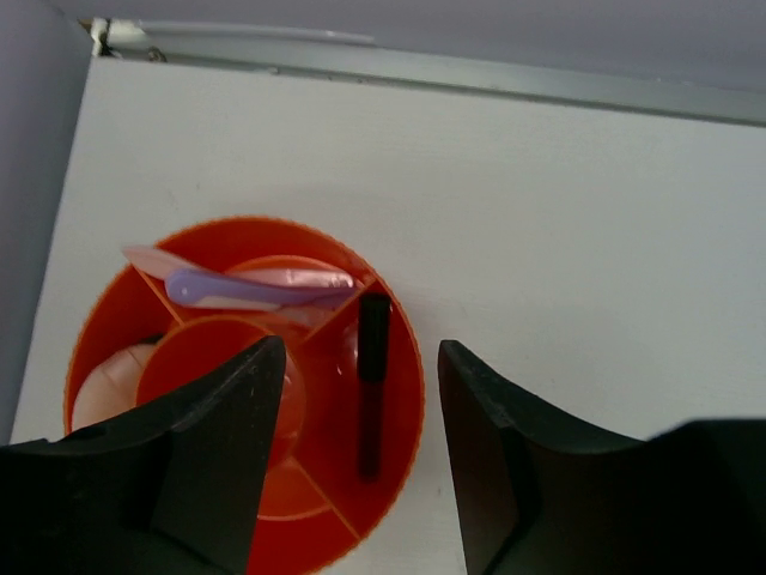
Query: Where is the orange compartmented holder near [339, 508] left-right relative to the gripper fingers, and how far? Give it in centimeters. Answer in JSON. Count right as positive.
Result: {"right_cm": -1.0}
Query: I want to know how far the orange compartmented holder is from the camera. Give it in centimeters. Answer in JSON.
Result: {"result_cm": 18.5}
